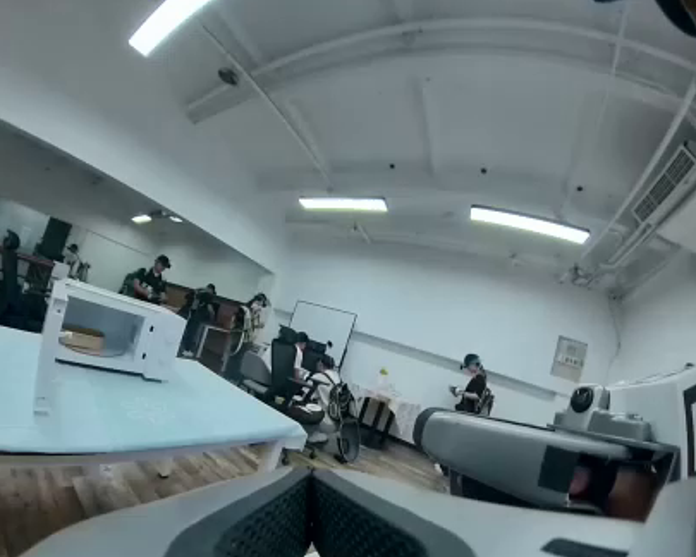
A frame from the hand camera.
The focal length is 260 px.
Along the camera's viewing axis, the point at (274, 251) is 472.2 cm out.
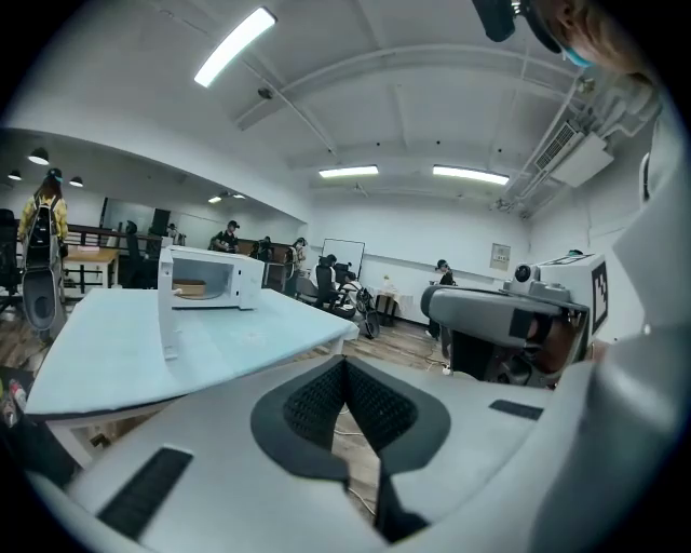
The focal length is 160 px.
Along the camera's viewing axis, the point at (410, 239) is 351.9 cm out.
